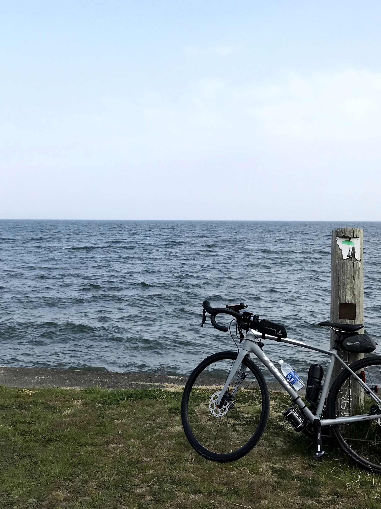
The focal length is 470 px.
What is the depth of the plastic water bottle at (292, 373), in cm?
383.8
